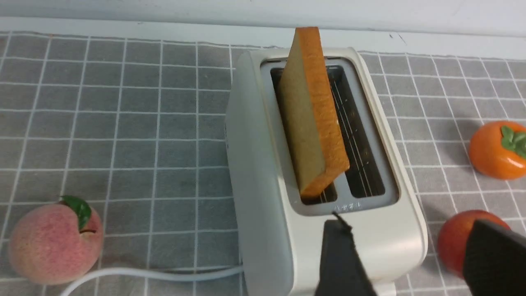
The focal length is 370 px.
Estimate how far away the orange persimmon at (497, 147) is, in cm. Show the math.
Real span ≈ 7.7 cm
Edge pixels: (497, 121), (497, 178)
Span in the image = 178 - 121 = 57 px
Distance from the camera = focal length * real span / span in the image = 370 * 7.7 / 57 = 50.0 cm
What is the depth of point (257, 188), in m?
0.308
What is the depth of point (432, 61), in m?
0.622
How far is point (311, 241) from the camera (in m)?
0.096
